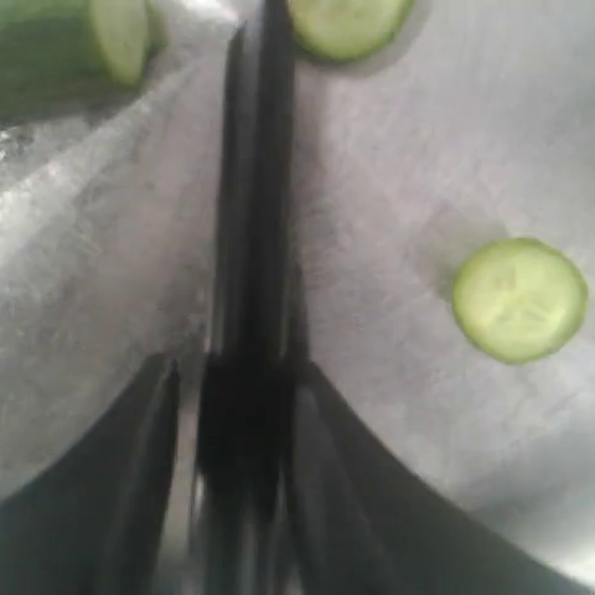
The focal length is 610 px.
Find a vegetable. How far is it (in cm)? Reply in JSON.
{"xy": [521, 294], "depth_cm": 11.1}
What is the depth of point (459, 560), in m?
0.060
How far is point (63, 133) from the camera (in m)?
0.122
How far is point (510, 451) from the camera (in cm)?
12.4
